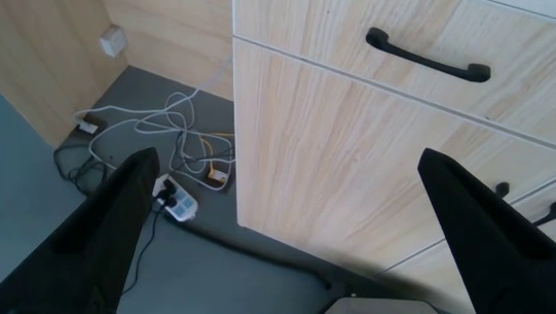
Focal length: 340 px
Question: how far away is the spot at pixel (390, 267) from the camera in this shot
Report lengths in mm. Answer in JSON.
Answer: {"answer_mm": 890}

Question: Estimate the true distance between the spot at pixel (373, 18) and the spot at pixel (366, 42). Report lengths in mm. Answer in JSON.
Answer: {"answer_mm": 30}

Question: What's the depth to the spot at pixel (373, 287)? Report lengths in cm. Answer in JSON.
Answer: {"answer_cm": 102.2}

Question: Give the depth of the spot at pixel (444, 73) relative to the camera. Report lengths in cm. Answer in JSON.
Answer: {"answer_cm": 38.2}

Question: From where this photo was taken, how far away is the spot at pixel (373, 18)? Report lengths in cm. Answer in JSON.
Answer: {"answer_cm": 35.9}

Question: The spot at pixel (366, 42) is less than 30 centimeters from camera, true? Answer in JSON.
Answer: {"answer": false}

